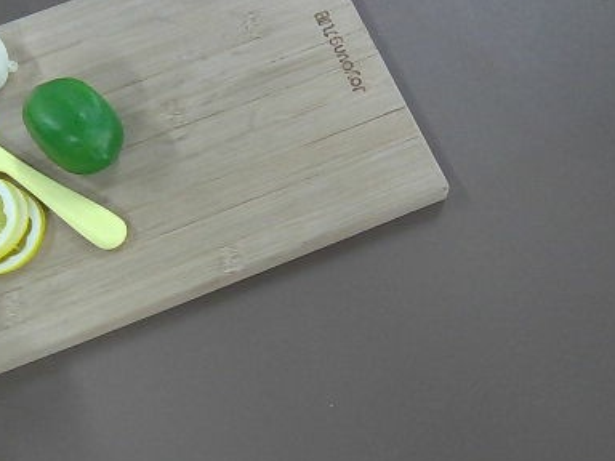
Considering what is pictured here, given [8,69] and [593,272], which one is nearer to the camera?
[593,272]

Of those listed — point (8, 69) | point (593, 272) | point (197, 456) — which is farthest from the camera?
point (8, 69)

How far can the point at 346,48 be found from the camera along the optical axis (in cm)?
48.8

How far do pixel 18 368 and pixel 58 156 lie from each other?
12.7cm

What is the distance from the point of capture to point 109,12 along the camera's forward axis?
500 mm

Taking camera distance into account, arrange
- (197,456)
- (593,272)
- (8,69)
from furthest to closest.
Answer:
(8,69), (593,272), (197,456)

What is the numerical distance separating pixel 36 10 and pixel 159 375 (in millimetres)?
276

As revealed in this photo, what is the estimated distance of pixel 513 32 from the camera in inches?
20.03

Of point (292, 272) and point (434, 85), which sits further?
point (434, 85)

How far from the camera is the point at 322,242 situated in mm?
448

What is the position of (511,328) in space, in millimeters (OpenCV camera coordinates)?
(119, 57, 439)

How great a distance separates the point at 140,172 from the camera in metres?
0.46

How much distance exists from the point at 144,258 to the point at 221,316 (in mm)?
57

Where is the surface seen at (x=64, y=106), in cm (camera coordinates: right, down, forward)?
(-14.0, -7.2, 42.6)

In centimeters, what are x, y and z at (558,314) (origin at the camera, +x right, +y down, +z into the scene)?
(14.7, 4.9, 44.1)

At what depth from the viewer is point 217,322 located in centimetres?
44.2

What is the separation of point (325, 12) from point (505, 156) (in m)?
0.15

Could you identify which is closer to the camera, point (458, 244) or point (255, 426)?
point (255, 426)

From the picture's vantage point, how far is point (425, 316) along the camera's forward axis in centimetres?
44.2

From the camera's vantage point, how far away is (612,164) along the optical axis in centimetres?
47.4

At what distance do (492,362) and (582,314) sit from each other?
6.1 centimetres

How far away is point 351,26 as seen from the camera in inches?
19.47

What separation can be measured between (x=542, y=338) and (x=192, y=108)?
0.26 m
